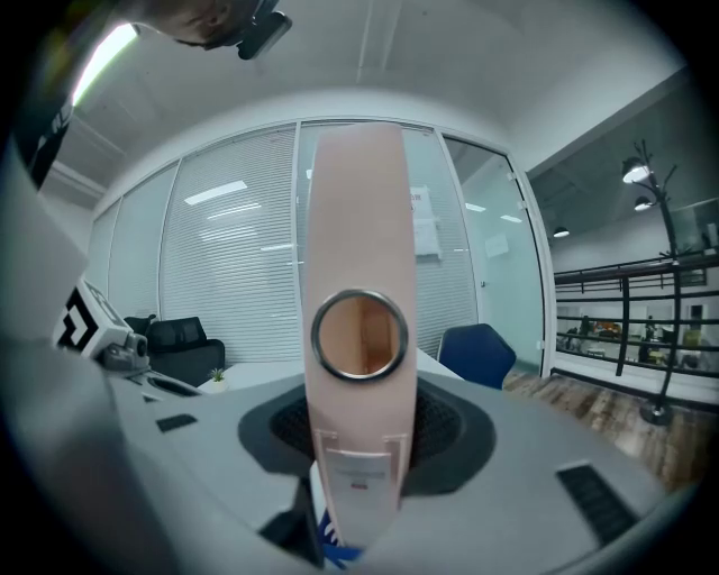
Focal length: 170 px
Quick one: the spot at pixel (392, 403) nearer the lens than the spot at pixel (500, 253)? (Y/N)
Y.
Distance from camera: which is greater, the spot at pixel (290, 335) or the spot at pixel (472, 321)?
The spot at pixel (472, 321).
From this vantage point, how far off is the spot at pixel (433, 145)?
42.6 inches.
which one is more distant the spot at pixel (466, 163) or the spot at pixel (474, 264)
The spot at pixel (466, 163).
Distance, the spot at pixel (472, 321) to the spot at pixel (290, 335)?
44.1 inches.
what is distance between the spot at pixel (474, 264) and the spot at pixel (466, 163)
39.5 inches.
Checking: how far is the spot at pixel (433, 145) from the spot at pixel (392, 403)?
65.1 inches.
